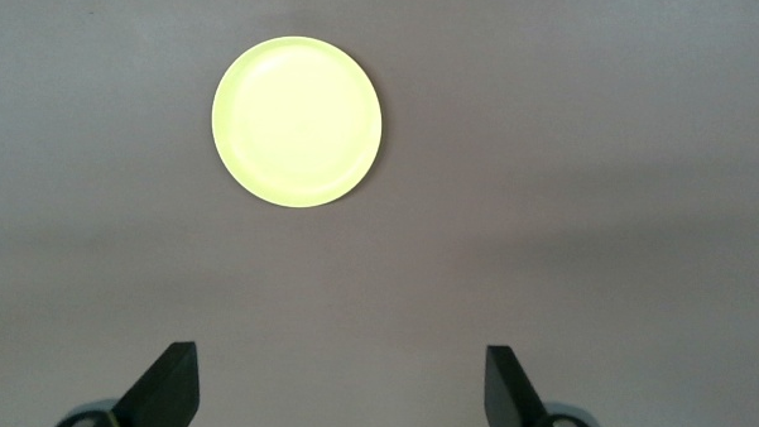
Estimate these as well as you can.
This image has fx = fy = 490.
To line up with the yellow plate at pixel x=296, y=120, the gripper must shift left.
For the arm to point straight at the yellow plate, its up/down shift in the gripper's own frame is 3.2 inches up.
From the lens, the yellow plate is about 21.5 inches away.
